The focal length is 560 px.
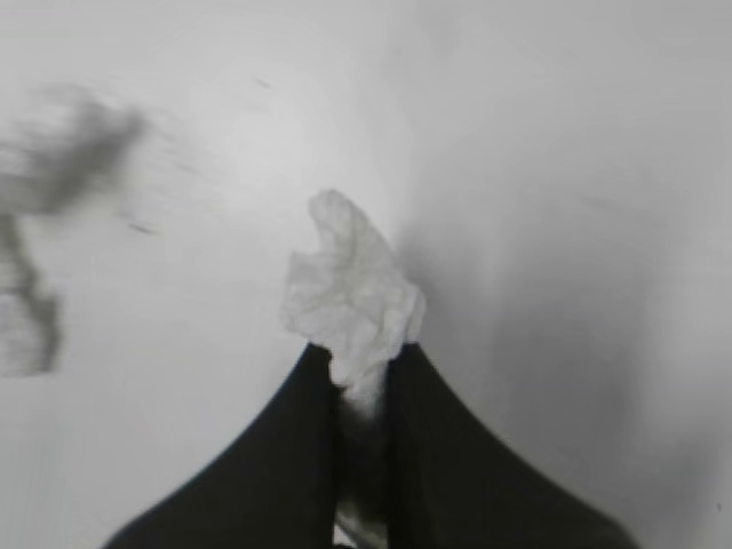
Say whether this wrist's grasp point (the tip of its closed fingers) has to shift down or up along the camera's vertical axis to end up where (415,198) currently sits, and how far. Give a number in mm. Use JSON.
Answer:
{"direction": "up", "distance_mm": 43}

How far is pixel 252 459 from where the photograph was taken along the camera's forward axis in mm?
73

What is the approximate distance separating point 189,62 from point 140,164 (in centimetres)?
3.6

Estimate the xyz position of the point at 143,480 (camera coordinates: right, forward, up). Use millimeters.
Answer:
(-77, 193, -78)

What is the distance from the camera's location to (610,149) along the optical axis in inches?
6.98

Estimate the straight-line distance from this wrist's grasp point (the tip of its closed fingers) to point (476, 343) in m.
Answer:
0.07

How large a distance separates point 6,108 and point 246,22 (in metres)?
0.09

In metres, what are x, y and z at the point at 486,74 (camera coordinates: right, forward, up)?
(0.037, 0.175, 0.056)

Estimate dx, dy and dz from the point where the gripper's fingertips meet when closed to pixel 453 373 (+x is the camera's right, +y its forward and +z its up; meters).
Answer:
(0.029, 0.065, -0.014)

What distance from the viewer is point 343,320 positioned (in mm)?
113

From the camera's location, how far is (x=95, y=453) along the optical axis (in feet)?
0.63

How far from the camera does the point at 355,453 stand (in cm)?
10.7

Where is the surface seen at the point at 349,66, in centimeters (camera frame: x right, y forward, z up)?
(-0.6, 17.6, 5.8)

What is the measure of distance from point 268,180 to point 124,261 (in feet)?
0.18

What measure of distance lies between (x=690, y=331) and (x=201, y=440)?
0.17 metres

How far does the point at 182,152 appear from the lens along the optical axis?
181mm

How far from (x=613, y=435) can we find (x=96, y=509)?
0.18 m

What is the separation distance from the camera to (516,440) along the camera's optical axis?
7.33 inches

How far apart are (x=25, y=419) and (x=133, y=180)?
0.296ft

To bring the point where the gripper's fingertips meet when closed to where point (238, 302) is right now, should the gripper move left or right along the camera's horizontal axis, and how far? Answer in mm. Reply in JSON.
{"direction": "left", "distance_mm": 42}

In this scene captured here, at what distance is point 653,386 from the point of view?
185mm

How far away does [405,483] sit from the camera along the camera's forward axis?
2.78 inches
